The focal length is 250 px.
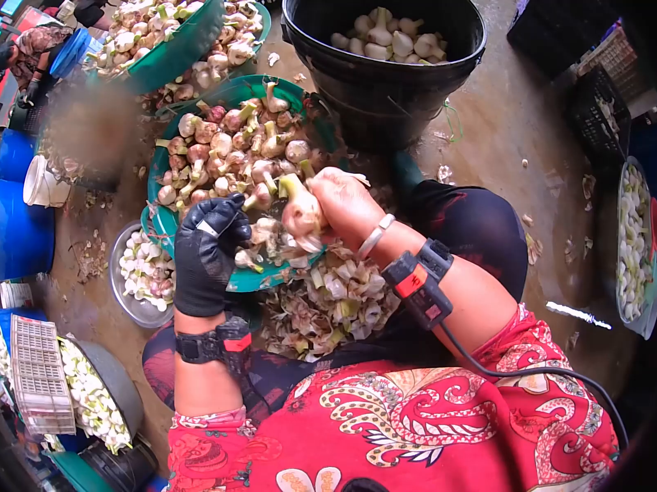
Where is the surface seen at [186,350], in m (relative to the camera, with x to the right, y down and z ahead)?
(-0.155, 0.120, 0.232)

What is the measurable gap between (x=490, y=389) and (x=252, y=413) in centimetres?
32.2

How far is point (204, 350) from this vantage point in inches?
9.46

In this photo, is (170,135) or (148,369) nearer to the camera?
(148,369)

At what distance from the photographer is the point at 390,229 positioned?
0.25 m

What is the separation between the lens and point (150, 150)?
2.382 feet

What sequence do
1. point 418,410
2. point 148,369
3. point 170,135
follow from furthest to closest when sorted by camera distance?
1. point 170,135
2. point 148,369
3. point 418,410

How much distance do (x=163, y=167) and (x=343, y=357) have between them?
26.06 inches

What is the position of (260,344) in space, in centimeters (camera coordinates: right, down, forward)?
(-19.9, 30.0, 70.1)

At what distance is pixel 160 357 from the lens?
0.28 meters

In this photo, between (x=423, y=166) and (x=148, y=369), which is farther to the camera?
(x=423, y=166)

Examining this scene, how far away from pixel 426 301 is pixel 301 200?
0.548 feet

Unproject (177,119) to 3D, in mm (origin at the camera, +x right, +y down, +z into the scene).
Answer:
(-431, -369, 564)

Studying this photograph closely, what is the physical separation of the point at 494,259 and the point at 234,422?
1.184 feet

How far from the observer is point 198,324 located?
247mm

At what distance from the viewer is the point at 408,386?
0.21 metres

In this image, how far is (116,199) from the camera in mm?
761

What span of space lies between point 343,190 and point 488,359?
232 millimetres

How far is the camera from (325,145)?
549mm

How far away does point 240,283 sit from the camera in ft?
1.81

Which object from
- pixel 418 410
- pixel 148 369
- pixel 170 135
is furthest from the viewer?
pixel 170 135

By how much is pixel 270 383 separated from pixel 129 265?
68.2 cm
